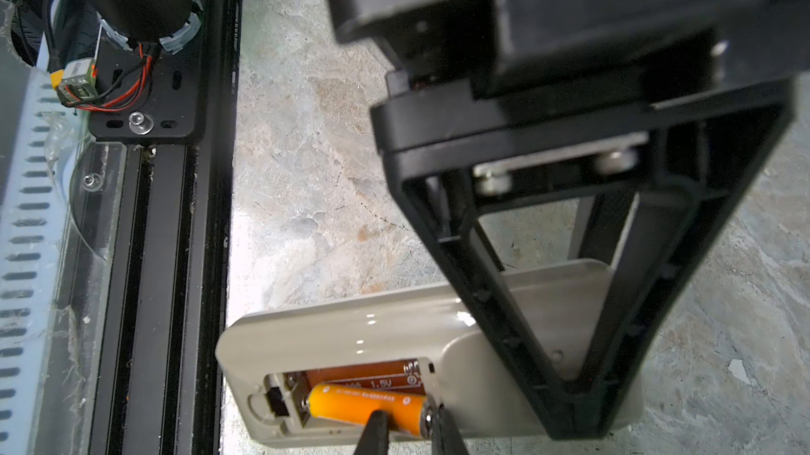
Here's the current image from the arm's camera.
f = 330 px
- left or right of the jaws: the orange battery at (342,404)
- Easy: left.
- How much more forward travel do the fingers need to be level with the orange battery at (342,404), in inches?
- Roughly 0.4 inches ahead of the tips.
